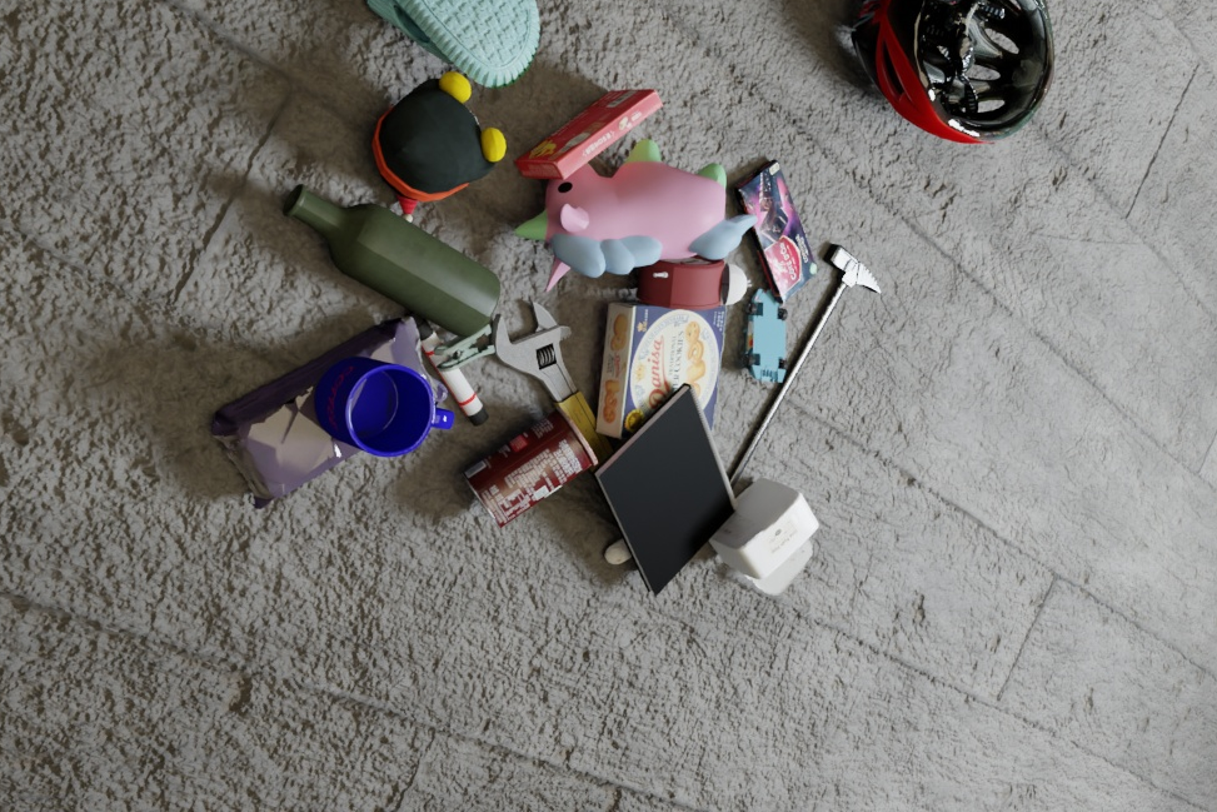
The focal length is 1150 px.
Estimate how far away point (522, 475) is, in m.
1.128
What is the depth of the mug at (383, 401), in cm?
101.1
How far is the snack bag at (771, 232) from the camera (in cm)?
132.2
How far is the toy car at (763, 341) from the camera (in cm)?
134.0
